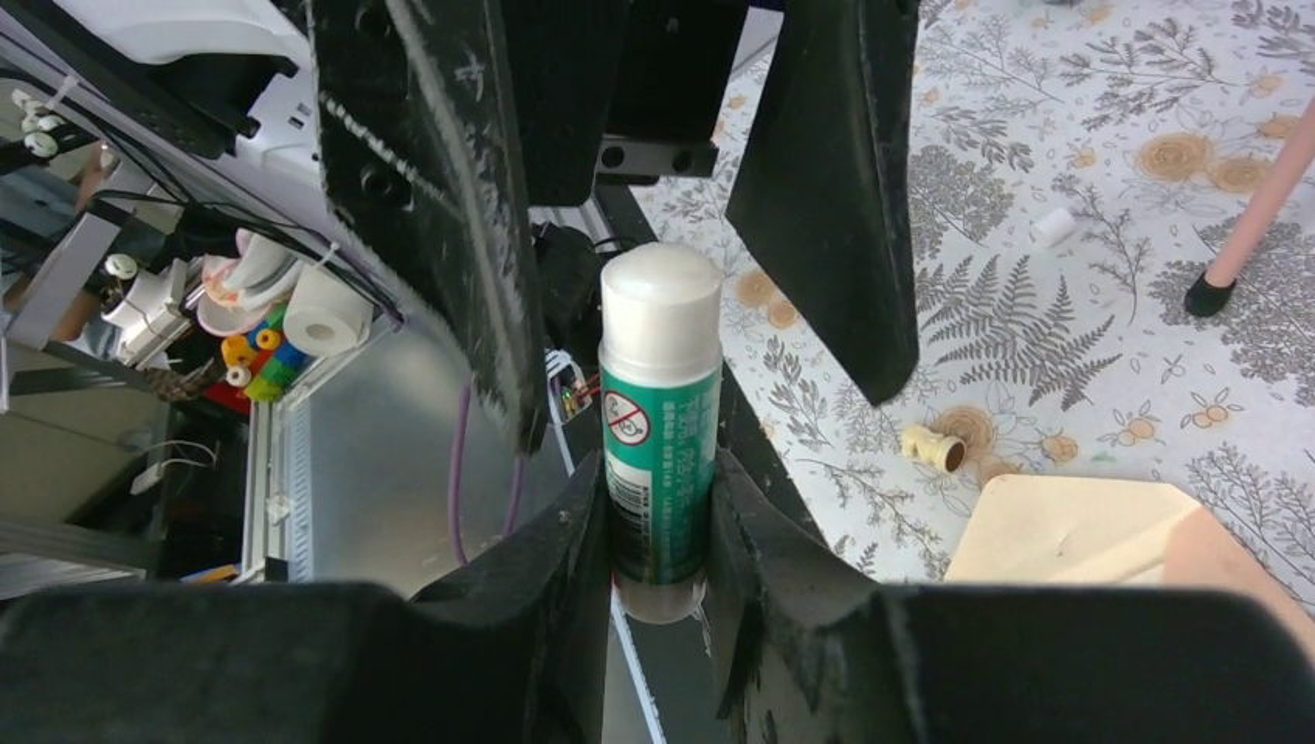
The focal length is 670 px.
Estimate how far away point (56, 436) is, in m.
2.461
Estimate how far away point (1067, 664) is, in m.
0.030
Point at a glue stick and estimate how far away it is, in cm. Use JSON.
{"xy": [659, 352], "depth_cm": 9.6}
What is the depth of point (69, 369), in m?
2.311
